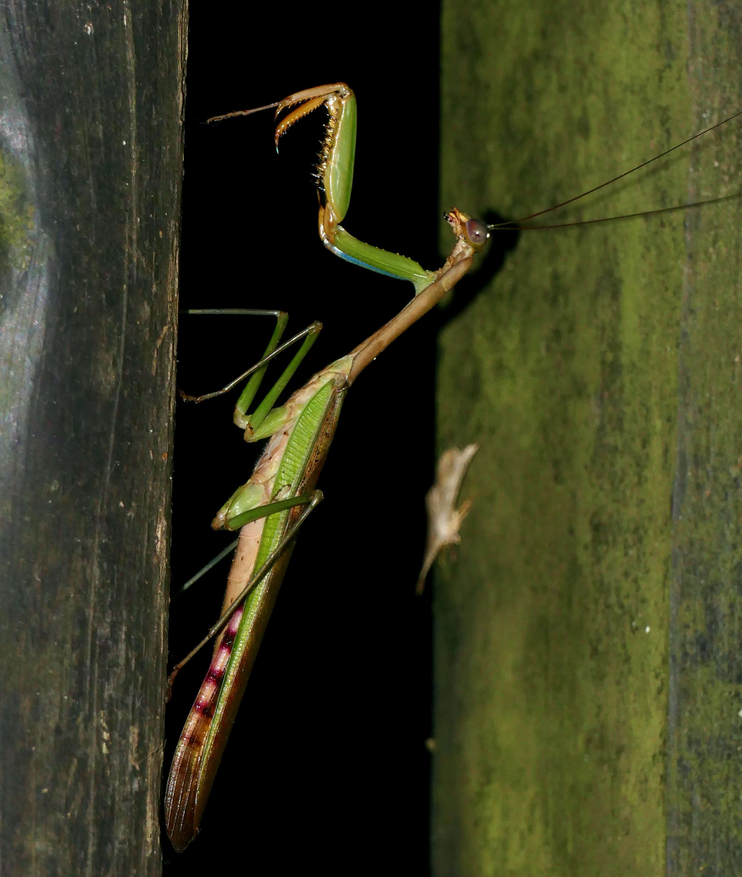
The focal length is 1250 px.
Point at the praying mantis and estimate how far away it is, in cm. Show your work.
Pixel: (291, 451)
Edge pixels: (175, 845), (354, 98)
Size in pixels = sqrt((354 - 175)^2 + (845 - 98)^2) = 768 px
True size ≈ 8.2 cm
Depth = focal length * true size / size in pixels = 1250 * 8.2 / 768 = 13.3 cm
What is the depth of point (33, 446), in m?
0.10
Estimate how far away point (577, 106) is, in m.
0.15
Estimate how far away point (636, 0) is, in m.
0.14
